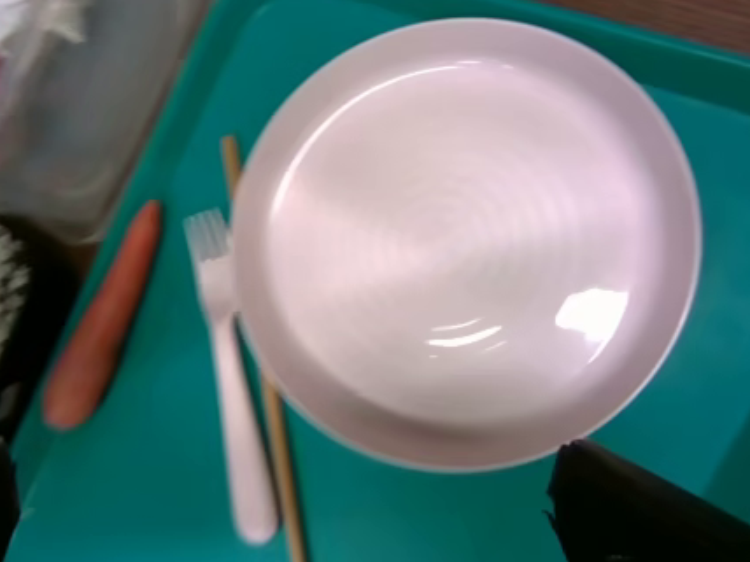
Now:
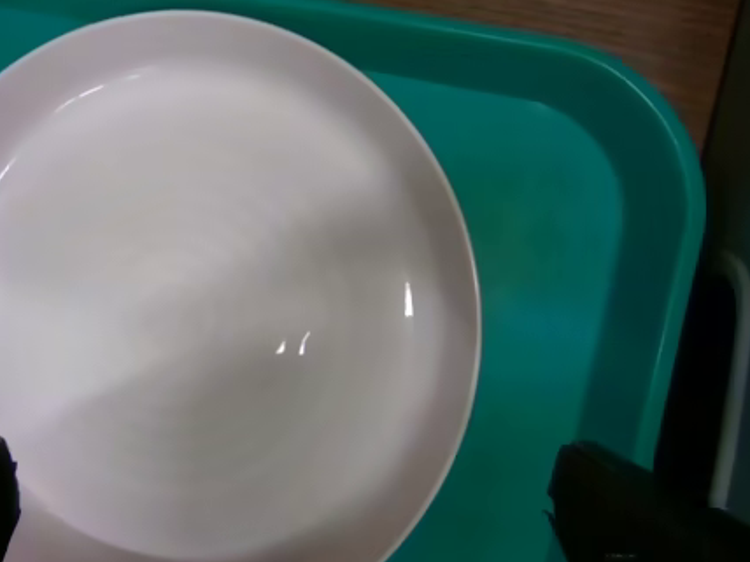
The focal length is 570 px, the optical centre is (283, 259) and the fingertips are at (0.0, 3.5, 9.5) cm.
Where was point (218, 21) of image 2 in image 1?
[527, 31]
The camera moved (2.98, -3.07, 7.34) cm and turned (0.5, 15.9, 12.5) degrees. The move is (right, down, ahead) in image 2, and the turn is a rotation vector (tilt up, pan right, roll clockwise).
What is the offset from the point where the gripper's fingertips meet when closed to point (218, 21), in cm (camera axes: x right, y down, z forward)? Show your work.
In image 1: (527, 31)
Lens distortion: small
With the camera's turn undone = (527, 31) rotated by (-0.5, -15.9, -12.5) degrees = (307, 23)
Parallax in x = 307 - 218 = 89 px
Pixels from centre = 307 - 283 = 24 px
Depth = (focal length * move right - pixels from centre * move ahead) / parallax = (570 * 2.98 - 24 * 7.34) / 89 = (1698.6 - 176.16) / 89 = 1522.44 / 89 = 17.1 cm
Right of the camera = (x - centre x) * depth / focal length = (218 - 283) * 17.1 / 570 = -1.9 cm
Down from the camera = (y - centre y) * depth / focal length = (21 - 259) * 17.1 / 570 = -7.1 cm
Offset = (right, down, depth) - fingertips = (-1.9, -7.1, 17.1) - (0.0, 3.5, 9.5) = (-1.9, -10.6, 7.6) cm
If I closed now, would that point be between the fingertips? no
